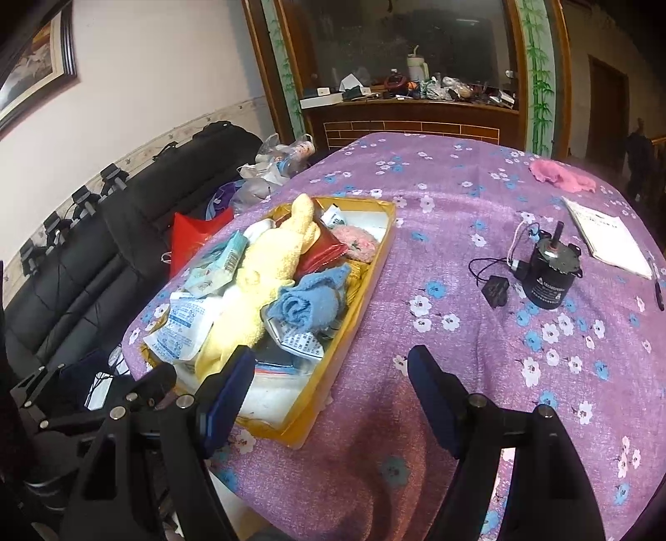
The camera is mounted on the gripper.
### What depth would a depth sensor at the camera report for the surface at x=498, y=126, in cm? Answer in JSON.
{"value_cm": 86.1}

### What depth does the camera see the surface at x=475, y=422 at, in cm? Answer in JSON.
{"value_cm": 6.2}

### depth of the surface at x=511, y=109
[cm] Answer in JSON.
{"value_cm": 77.2}

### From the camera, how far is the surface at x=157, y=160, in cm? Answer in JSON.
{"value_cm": 98.1}

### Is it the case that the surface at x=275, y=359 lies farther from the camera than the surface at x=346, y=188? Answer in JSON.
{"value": false}

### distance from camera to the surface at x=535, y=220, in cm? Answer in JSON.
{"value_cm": 27.6}

